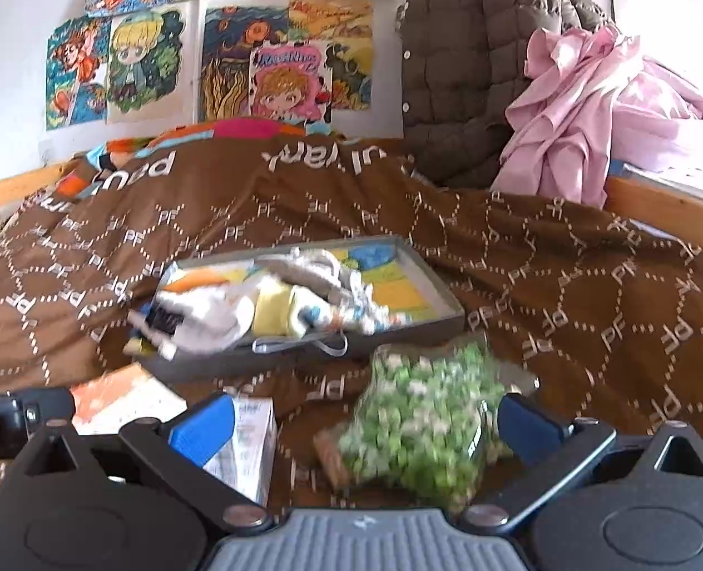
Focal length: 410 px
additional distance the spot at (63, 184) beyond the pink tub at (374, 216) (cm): No pink tub in view.
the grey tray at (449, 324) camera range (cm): 42.3
